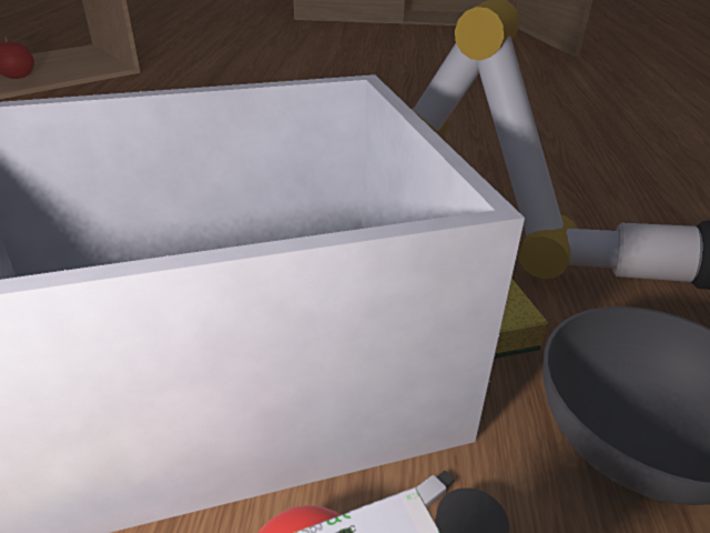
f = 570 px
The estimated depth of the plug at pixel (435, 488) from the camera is 0.44 m.
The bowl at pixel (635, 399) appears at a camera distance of 0.52 m.
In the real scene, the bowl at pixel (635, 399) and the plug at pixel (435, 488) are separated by 0.22 m, point to point.
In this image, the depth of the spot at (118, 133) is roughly 0.54 m.
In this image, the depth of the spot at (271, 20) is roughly 1.74 m.
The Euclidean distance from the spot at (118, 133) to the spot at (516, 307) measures 0.42 m.
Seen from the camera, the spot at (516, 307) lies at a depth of 0.57 m.
